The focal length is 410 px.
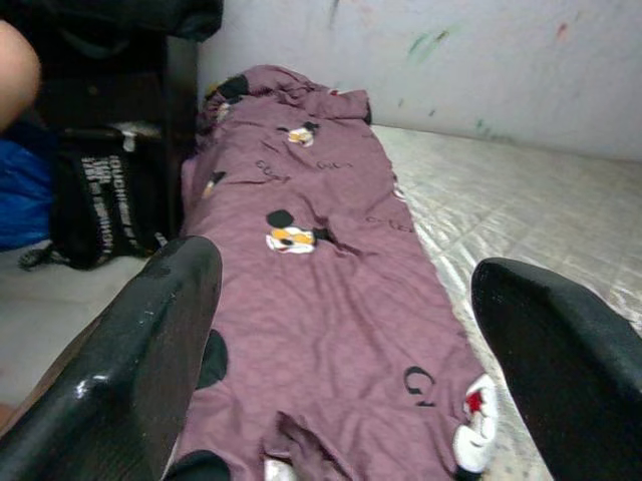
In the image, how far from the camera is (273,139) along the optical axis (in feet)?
3.356

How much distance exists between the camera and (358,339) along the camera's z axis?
558 mm

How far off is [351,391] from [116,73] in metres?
0.843

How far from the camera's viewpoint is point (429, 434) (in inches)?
16.55

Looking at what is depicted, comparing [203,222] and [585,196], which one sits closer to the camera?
[203,222]

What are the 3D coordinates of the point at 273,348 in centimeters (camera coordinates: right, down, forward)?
(-6.4, 14.1, 52.4)

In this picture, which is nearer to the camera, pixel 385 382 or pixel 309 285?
pixel 385 382

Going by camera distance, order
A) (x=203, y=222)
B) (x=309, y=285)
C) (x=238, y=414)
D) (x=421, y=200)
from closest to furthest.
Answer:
(x=238, y=414)
(x=309, y=285)
(x=203, y=222)
(x=421, y=200)

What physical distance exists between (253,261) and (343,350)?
22.1 centimetres

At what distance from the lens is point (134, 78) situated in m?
0.915

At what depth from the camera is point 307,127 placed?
1.122m

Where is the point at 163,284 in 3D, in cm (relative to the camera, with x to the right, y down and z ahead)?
(-2.9, 0.8, 7.3)

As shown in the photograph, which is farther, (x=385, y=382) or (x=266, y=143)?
(x=266, y=143)

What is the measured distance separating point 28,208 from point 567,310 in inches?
53.65

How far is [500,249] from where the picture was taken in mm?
861

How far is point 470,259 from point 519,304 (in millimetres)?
771

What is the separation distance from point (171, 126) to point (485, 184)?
85.2 cm

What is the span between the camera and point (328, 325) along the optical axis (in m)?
0.571

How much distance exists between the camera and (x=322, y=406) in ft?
1.435

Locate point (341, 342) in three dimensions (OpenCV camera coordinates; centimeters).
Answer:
(2.4, 13.9, 54.8)

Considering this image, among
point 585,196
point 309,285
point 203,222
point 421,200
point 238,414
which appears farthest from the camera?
point 585,196

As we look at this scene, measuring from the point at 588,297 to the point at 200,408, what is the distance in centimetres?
44.3

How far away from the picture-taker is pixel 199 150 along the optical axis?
4.039 feet
